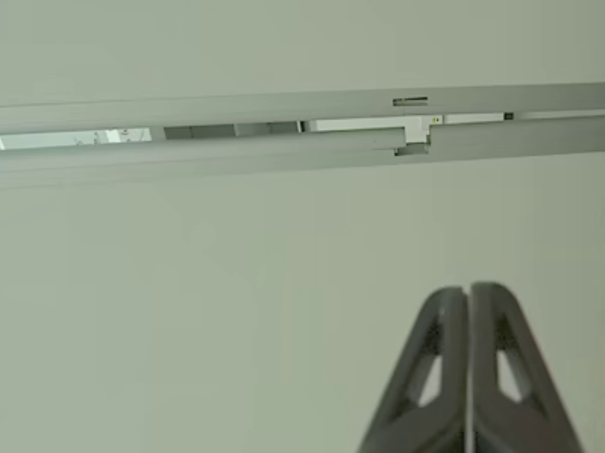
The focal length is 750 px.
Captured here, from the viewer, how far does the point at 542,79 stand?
742 mm

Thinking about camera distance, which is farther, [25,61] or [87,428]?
[87,428]

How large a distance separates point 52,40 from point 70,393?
18.20 inches

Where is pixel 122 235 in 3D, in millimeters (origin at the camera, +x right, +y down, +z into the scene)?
(-198, 11, 892)

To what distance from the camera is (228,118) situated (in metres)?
0.805

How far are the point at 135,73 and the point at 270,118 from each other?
13.8cm

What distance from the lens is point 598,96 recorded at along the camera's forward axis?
0.743 m

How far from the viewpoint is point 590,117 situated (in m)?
0.756

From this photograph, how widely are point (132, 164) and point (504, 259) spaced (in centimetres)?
42.3

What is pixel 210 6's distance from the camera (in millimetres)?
750

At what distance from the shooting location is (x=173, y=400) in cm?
101.6

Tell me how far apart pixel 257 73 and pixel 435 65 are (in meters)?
0.180

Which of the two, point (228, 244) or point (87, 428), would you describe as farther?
point (87, 428)

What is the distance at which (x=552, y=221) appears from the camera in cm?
82.1

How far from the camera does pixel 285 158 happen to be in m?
0.819

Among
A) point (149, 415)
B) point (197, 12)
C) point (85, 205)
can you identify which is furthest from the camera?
point (149, 415)

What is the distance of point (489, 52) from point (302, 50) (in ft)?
0.608

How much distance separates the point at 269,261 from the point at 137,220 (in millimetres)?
151

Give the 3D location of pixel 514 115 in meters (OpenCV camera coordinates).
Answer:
(0.221, -0.117, 0.766)

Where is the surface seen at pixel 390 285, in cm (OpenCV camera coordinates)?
(10.4, 7.0, 88.8)

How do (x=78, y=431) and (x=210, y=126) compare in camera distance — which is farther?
(x=78, y=431)

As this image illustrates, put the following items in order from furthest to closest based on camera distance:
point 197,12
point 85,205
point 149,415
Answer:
point 149,415 > point 85,205 > point 197,12

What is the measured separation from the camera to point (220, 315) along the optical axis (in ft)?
3.074
